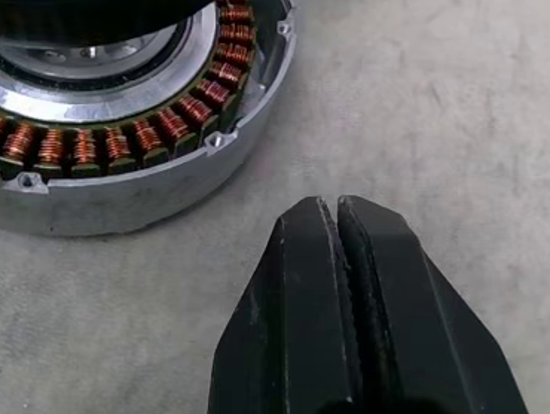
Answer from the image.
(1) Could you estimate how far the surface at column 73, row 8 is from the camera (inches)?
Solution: 2.9
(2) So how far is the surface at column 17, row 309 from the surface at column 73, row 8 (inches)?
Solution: 2.5
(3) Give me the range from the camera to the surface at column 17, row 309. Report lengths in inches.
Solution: 4.3
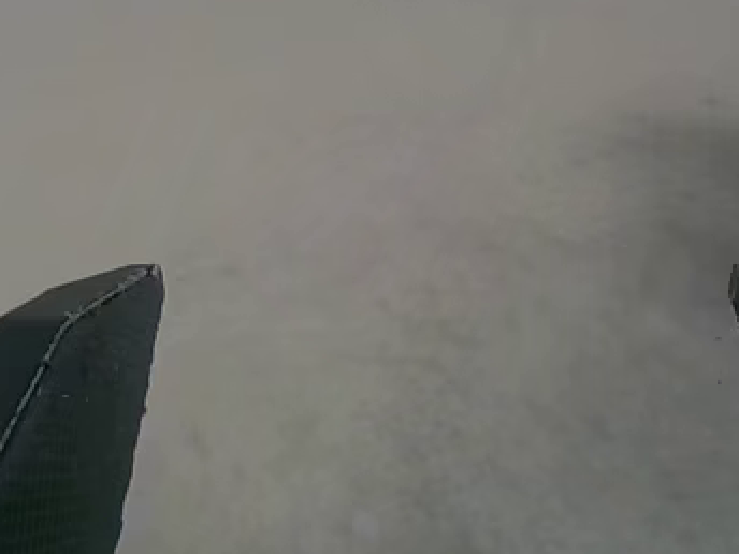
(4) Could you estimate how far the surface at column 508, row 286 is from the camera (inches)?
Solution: 10.1
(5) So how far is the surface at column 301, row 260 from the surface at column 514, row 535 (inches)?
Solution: 4.2
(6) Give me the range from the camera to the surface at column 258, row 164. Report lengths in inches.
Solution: 12.0
